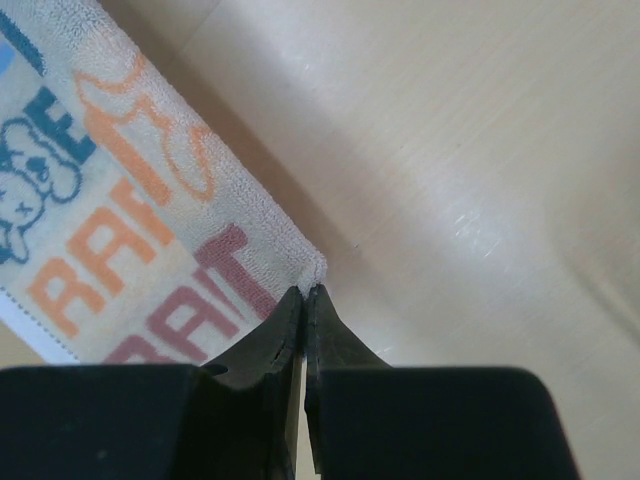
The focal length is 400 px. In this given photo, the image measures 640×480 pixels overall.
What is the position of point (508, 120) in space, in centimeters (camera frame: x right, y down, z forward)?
(9.0, -5.9, 19.2)

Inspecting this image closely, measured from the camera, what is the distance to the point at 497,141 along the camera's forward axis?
0.20 meters

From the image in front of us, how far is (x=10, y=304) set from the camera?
0.23 m

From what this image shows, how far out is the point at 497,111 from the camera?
192mm

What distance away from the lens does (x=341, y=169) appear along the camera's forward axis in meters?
0.20

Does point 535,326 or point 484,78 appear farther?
point 535,326

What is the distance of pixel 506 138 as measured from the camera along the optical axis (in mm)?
194

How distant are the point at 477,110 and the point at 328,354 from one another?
159 mm

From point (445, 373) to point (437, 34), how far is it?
0.629 feet

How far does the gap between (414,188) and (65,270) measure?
198 mm

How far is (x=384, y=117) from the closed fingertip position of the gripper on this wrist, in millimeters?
98

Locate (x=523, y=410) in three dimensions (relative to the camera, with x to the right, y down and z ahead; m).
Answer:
(0.016, 0.013, 0.031)

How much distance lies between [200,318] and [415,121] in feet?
0.50

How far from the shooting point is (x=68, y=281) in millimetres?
220

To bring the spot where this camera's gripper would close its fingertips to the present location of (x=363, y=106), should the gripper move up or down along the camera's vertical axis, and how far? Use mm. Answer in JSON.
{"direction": "up", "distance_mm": 85}

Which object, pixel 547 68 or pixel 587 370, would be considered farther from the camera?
pixel 587 370

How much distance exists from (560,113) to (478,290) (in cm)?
9.7

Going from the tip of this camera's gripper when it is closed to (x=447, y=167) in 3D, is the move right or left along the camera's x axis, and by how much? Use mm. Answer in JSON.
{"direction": "right", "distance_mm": 67}

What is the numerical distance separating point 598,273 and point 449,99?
0.12 m

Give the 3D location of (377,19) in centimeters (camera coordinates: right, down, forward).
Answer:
(2.5, -10.4, 18.4)

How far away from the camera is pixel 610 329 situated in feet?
0.71

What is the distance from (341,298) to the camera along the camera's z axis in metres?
0.22

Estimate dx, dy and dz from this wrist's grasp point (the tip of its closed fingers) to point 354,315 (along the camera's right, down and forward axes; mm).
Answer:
(22, 23, 73)

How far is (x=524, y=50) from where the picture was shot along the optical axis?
0.18 m

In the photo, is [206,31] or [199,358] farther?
[199,358]
